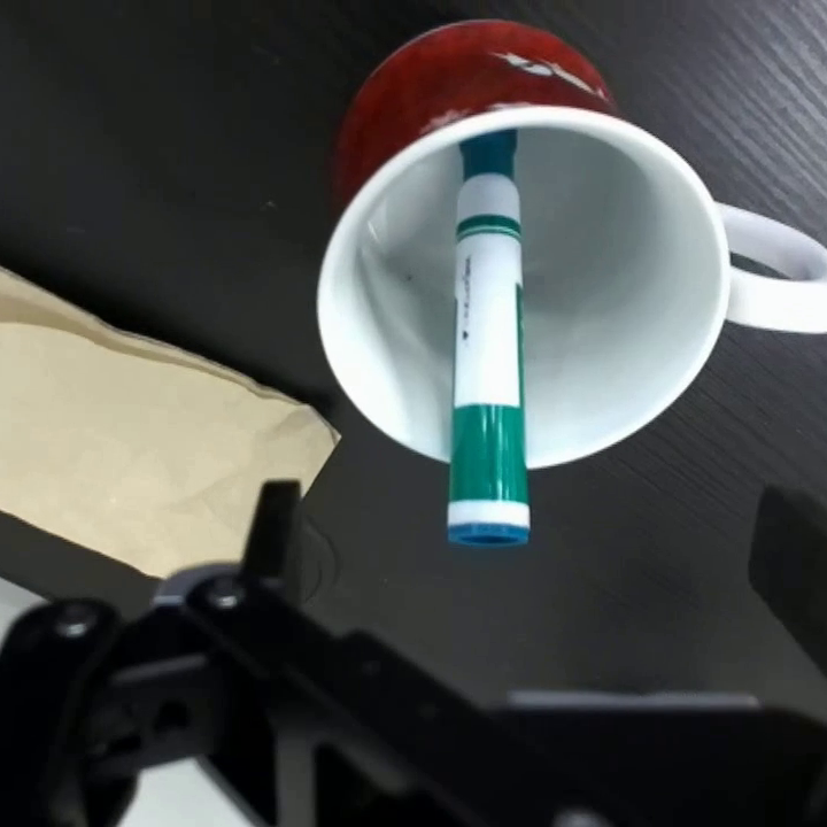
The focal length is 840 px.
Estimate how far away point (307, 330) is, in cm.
30.2
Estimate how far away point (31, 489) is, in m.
0.334
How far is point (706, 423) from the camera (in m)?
0.329
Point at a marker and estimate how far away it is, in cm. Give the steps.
Location: (489, 344)
Edge pixels: (456, 338), (524, 338)
Size in the image = 524 - 456 = 68 px
Real size ~ 1.6 cm
Distance = focal length * real size / size in the image = 840 * 1.6 / 68 = 19.8 cm
